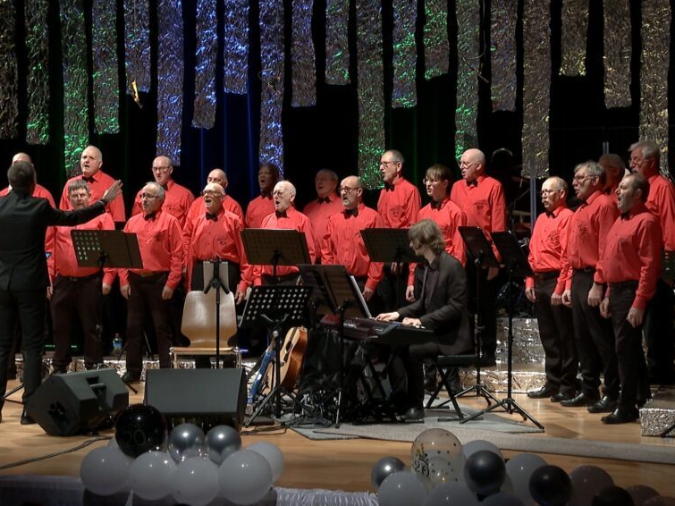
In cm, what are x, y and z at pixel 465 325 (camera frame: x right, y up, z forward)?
(91, -52, 731)

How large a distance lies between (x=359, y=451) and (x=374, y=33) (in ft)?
18.0

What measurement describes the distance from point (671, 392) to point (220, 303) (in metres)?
3.50

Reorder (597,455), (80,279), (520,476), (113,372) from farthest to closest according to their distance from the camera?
(80,279)
(113,372)
(597,455)
(520,476)

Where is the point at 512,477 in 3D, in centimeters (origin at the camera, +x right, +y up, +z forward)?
(79, -101, 463)

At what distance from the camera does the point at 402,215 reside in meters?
9.77

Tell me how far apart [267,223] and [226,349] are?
1875 millimetres

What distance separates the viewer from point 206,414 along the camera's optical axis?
20.8 ft

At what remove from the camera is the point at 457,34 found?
34.3 feet

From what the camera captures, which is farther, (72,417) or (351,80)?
(351,80)

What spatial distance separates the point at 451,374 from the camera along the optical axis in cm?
863

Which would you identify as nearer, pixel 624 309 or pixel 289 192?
pixel 624 309

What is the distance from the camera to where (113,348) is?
11.1 meters

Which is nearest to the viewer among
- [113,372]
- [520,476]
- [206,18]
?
[520,476]

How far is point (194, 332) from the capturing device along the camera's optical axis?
8.38 metres

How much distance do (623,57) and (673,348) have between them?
2.90 meters

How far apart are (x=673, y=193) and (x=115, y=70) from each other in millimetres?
5976

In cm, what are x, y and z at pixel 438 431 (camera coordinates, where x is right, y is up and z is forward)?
(47, -83, 480)

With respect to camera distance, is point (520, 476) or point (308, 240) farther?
point (308, 240)

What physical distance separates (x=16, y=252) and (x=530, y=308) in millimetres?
5259

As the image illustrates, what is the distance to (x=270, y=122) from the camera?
10.8m

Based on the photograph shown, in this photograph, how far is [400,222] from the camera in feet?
32.1

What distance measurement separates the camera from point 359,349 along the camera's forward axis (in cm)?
734
